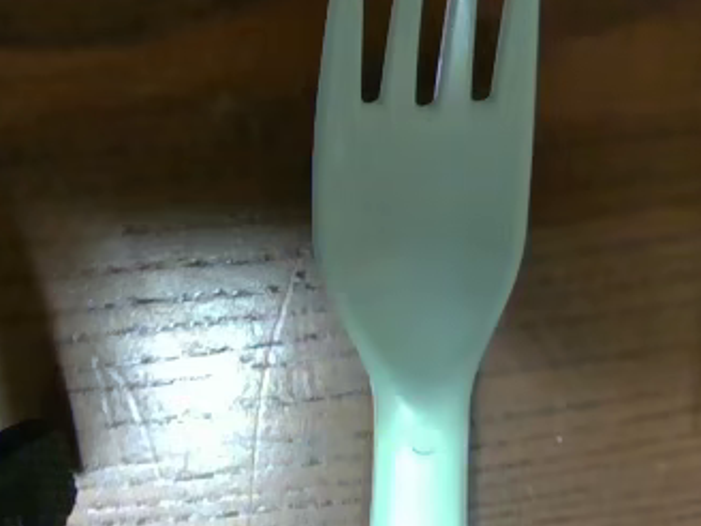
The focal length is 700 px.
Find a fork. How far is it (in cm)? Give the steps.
Location: (422, 167)
Edge pixels: (315, 237), (522, 250)
Apparent size = √((522 − 315)² + (250 − 237)²) = 207 px
Physical size ≈ 2.6 cm
Distance = focal length × physical size / apparent size = 700 × 2.6 / 207 = 8.8 cm
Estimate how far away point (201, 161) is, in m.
0.085
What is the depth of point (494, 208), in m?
0.085
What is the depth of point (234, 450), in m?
0.102
